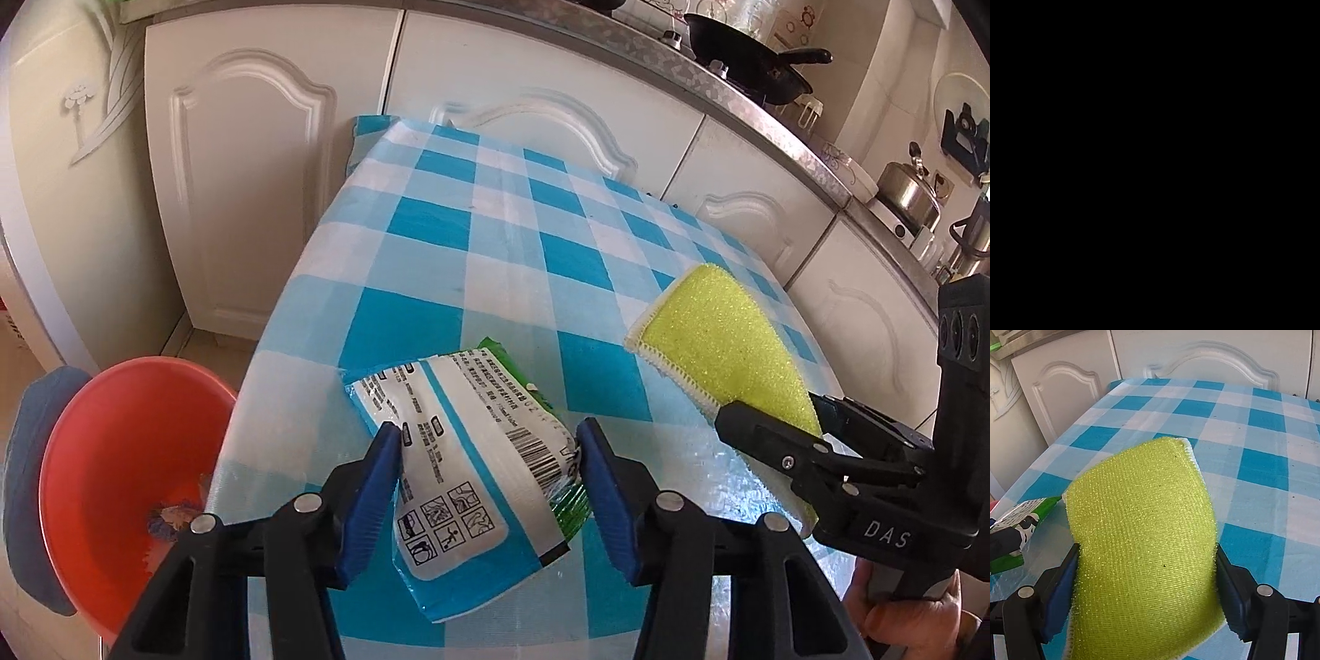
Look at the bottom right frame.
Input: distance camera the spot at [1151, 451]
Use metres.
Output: About 0.129 m.
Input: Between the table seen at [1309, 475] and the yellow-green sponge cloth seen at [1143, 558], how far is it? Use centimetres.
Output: About 21.5 cm.
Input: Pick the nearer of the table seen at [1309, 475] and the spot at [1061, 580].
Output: The spot at [1061, 580].
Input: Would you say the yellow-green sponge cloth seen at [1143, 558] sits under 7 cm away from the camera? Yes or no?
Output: No.
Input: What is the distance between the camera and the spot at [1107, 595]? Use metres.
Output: About 0.086 m.
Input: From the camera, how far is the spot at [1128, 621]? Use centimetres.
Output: About 7.9 cm.
